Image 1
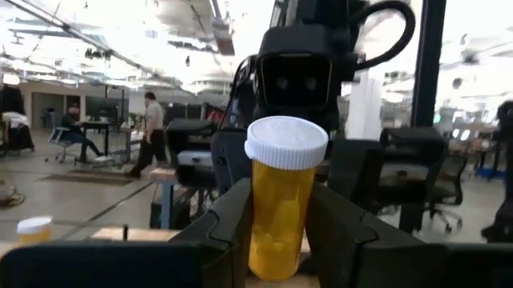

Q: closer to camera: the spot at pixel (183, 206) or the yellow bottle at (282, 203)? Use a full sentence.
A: Of the yellow bottle at (282, 203) and the spot at pixel (183, 206), the one nearer the lens is the yellow bottle at (282, 203).
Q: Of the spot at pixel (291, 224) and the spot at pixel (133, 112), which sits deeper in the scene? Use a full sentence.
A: In terms of distance to the camera, between the spot at pixel (291, 224) and the spot at pixel (133, 112) the larger belongs to the spot at pixel (133, 112).
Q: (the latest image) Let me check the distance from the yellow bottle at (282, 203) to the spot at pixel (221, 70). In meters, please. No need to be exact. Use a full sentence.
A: The distance separating the yellow bottle at (282, 203) and the spot at pixel (221, 70) is roughly 5.2 metres.
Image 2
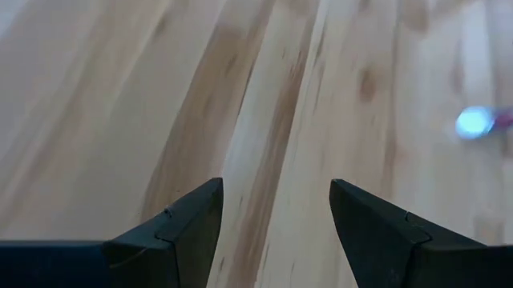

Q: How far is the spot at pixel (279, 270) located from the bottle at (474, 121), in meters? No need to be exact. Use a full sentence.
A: From the spot at pixel (279, 270) to the bottle at (474, 121) it is 0.2 metres.
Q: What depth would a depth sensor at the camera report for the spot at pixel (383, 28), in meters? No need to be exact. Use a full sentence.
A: Looking through the camera, the spot at pixel (383, 28) is about 0.3 metres away.
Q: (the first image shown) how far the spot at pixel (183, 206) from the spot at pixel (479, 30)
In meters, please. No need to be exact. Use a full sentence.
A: In the real scene, the spot at pixel (183, 206) and the spot at pixel (479, 30) are separated by 4.5 metres, point to point.
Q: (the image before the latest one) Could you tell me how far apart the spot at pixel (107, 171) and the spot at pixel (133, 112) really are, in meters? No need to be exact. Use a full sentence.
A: The spot at pixel (107, 171) and the spot at pixel (133, 112) sit about 1.2 metres from each other.
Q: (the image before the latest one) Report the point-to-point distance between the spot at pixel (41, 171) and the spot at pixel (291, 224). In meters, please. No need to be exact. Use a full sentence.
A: The spot at pixel (41, 171) and the spot at pixel (291, 224) are 5.3 metres apart.
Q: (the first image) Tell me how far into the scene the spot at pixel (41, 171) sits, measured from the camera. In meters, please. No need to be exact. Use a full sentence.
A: The photo places the spot at pixel (41, 171) at a depth of 4.1 metres.
